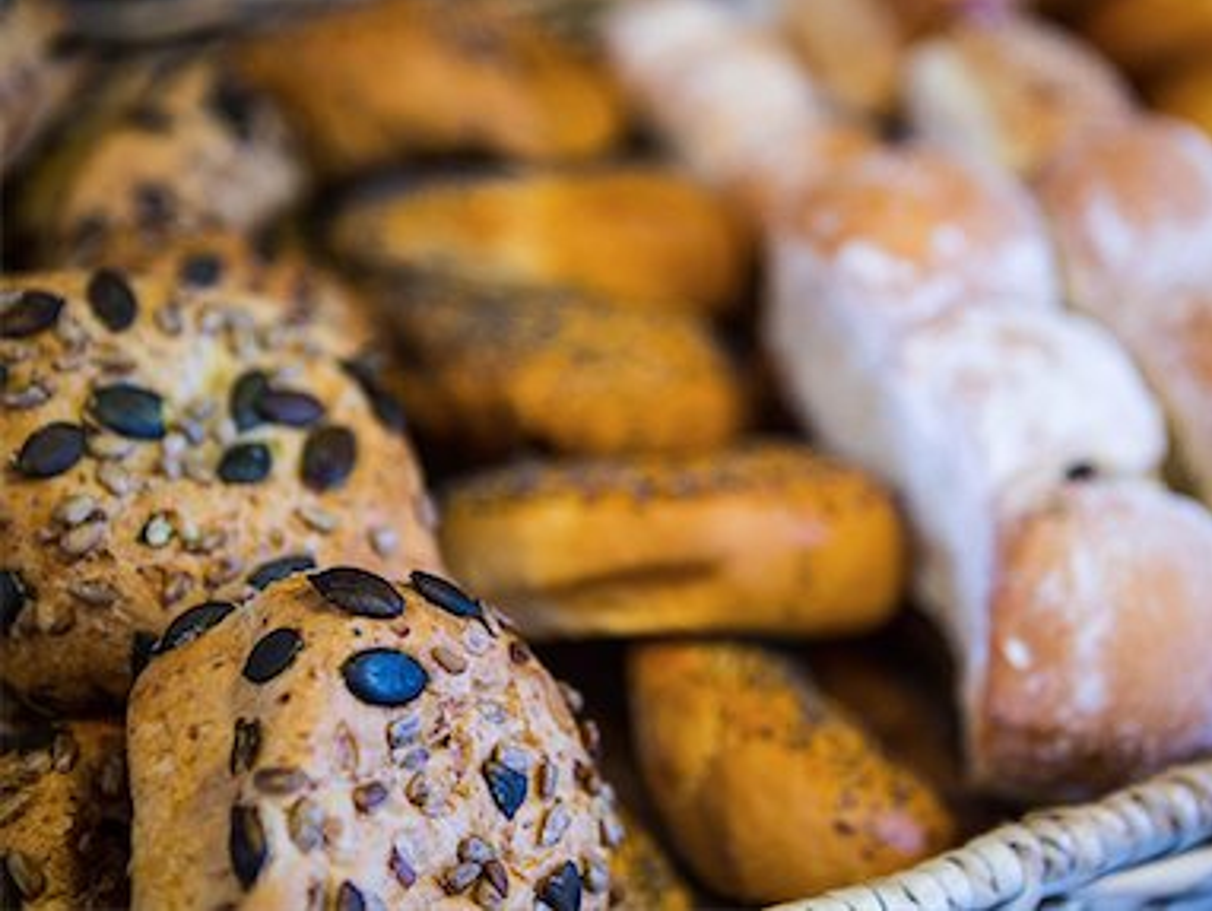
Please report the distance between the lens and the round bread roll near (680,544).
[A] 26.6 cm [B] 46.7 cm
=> B
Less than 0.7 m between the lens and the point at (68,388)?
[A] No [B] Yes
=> B
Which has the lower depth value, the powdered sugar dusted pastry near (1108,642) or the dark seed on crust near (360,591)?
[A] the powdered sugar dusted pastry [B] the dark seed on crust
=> B
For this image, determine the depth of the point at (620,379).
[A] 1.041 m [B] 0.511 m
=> B
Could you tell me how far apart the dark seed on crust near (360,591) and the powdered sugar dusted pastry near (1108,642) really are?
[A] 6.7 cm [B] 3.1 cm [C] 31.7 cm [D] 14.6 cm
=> D
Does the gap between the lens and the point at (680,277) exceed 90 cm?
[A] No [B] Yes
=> A
